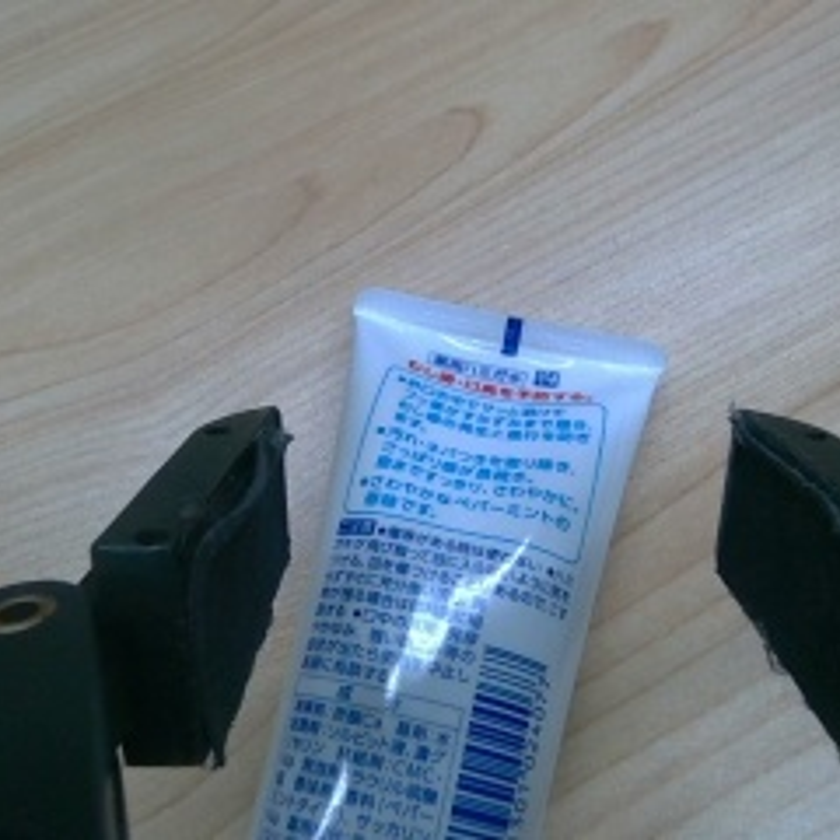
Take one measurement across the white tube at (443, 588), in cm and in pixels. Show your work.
Real span ~ 4.4 cm
Edges: (324, 565), (588, 617)
Span in pixels = sqrt((588 - 324)**2 + (617 - 565)**2) = 269 px
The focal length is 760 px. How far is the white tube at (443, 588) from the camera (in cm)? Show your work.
Depth = focal length * real span / span in pixels = 760 * 4.4 / 269 = 12.4 cm
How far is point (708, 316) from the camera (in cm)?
15.8
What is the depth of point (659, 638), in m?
0.138
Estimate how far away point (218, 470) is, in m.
0.084
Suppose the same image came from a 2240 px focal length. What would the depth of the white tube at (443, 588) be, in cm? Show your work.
Depth = focal length * real span / span in pixels = 2240 * 4.4 / 269 = 36.6 cm
